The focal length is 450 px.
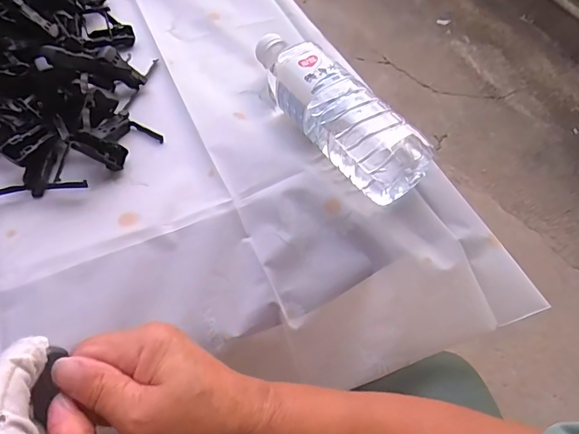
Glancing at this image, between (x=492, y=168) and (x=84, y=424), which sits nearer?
(x=84, y=424)

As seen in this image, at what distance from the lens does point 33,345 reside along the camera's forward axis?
0.748 ft

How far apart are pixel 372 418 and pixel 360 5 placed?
4.934 ft

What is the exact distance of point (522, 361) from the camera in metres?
0.874

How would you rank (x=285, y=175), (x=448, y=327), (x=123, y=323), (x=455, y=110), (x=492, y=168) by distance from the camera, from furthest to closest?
(x=455, y=110), (x=492, y=168), (x=285, y=175), (x=448, y=327), (x=123, y=323)

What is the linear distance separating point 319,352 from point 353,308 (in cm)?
4.3

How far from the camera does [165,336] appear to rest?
0.247 m

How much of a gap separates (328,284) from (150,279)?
136 millimetres

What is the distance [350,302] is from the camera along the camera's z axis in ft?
1.158

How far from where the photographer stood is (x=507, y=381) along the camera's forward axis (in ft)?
2.801

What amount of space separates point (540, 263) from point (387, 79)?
0.667 meters

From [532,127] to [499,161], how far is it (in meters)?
0.205

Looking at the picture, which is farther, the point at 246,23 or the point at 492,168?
the point at 492,168

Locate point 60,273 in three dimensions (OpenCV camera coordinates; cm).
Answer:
(-17.2, 4.3, 34.0)

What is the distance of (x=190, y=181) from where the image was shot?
1.297 ft

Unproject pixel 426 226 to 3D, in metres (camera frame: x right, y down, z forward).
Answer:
(0.116, 0.008, 0.382)

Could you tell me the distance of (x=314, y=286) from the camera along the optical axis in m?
0.352

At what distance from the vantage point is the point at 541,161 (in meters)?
1.242

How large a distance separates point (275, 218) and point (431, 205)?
0.138 m

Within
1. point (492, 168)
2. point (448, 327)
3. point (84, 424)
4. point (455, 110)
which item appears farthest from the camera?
point (455, 110)

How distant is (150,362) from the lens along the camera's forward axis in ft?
0.781

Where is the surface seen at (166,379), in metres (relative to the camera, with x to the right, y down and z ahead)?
(-0.063, 0.083, 0.233)

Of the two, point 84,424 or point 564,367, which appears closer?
point 84,424
